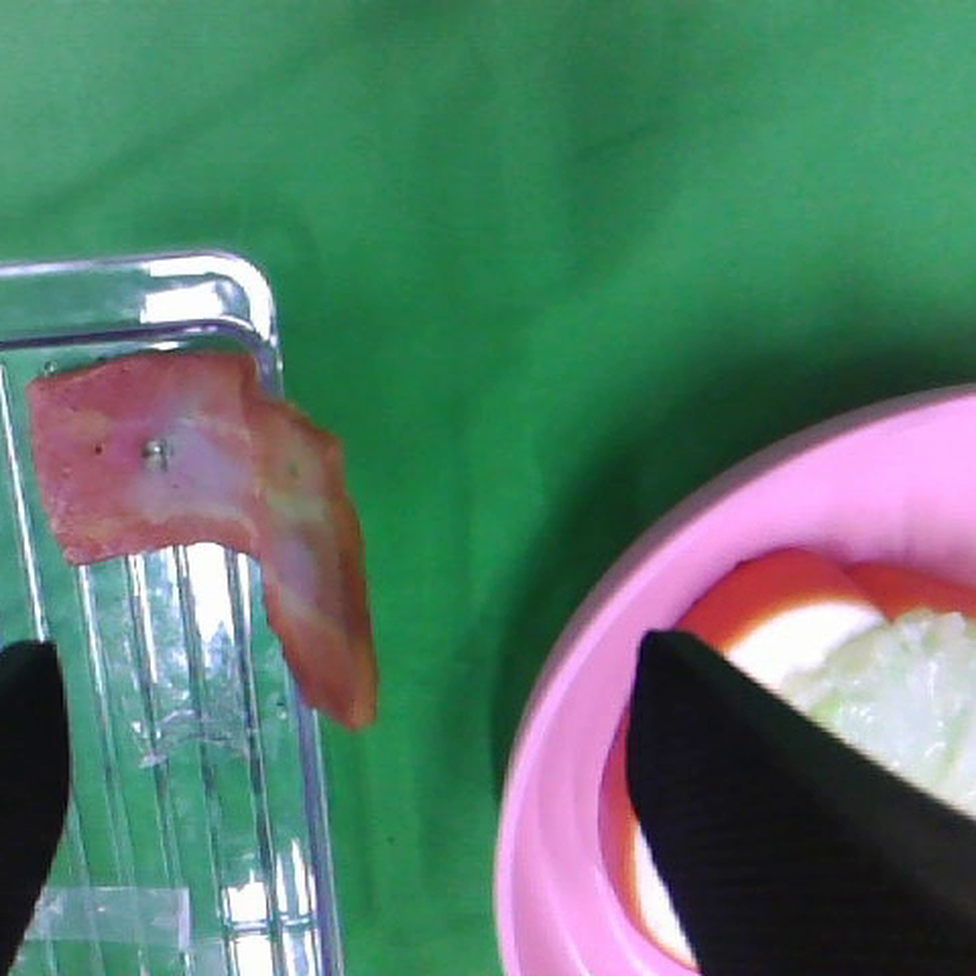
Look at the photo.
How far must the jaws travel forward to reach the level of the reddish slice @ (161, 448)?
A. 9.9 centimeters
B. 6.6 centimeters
A
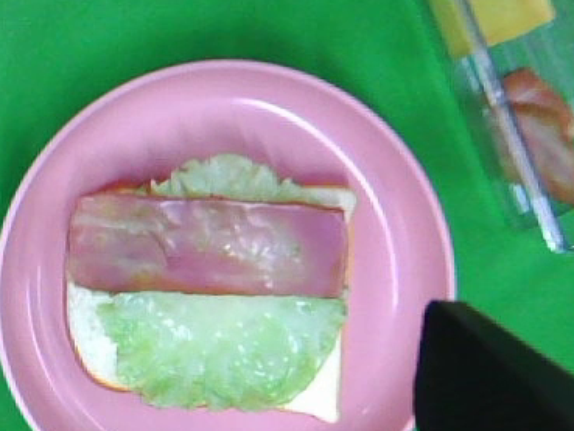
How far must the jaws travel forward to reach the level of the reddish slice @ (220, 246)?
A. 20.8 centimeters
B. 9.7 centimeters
A
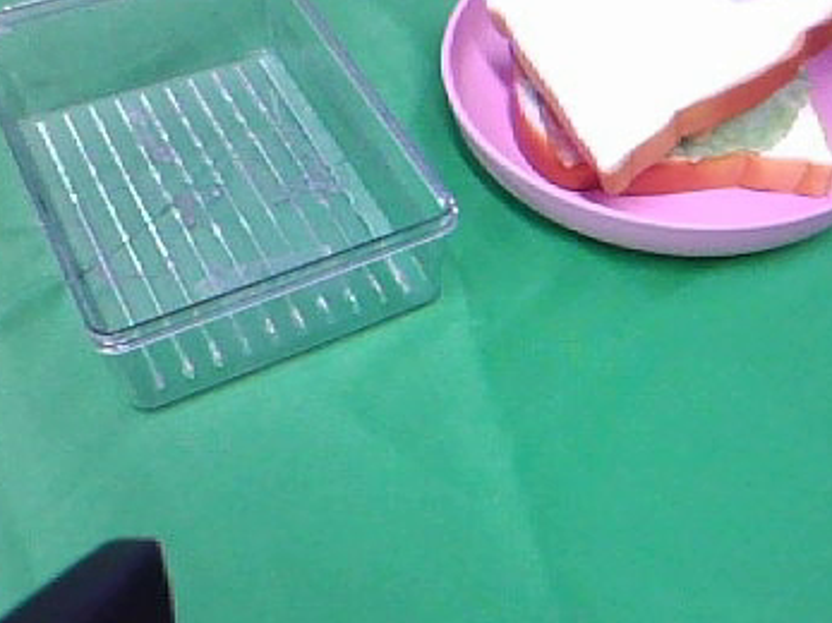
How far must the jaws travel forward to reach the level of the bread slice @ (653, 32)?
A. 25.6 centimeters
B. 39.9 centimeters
B
